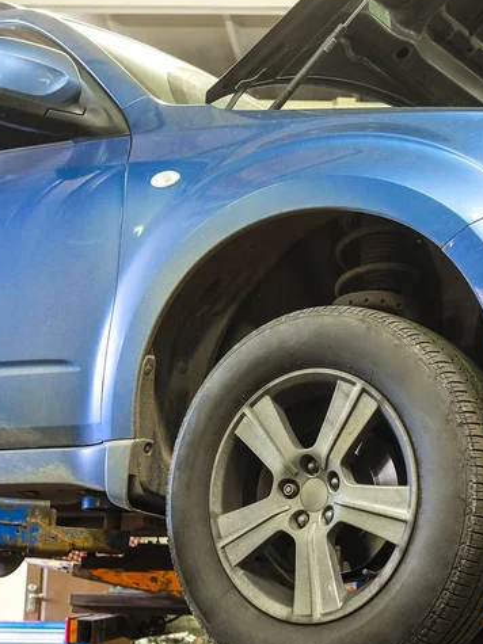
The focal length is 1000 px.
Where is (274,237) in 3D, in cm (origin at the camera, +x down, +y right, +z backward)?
(-16, 6, -195)

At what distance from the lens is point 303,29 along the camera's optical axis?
6.88ft

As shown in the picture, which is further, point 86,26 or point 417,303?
point 86,26

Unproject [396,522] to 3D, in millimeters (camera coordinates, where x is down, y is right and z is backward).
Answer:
(313, 242, -1553)

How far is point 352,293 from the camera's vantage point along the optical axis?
1.90 m

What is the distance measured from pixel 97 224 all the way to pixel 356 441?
73cm

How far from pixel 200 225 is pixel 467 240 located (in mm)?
537

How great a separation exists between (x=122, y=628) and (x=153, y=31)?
5.79 meters

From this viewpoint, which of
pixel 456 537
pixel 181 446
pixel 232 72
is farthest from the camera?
pixel 232 72

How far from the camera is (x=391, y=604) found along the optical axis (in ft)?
5.01

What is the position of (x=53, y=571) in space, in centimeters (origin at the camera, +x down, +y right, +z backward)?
(230, -173, -916)

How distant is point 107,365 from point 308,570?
574mm

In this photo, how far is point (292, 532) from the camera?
1635 mm

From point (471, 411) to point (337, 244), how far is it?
0.60 metres

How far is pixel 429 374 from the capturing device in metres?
1.57

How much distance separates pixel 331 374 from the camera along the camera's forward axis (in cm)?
167

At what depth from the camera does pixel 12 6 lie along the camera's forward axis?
8.13 ft

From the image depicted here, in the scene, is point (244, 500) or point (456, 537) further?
point (244, 500)

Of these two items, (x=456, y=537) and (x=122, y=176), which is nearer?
(x=456, y=537)

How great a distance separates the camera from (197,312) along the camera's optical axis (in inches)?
80.2

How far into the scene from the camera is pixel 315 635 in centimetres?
159

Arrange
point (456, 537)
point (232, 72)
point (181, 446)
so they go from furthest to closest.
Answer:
point (232, 72) > point (181, 446) > point (456, 537)

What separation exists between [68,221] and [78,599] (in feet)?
8.03
